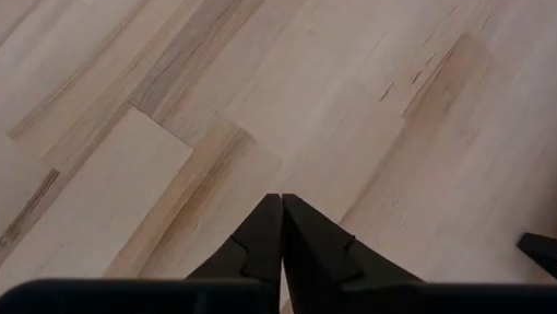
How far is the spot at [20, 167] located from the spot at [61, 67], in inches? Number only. 2.3
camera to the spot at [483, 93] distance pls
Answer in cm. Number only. 23.9
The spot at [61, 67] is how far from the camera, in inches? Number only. 7.2
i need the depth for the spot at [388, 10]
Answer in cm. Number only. 22.7
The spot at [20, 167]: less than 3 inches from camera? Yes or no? no
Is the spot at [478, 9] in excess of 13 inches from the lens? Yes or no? no
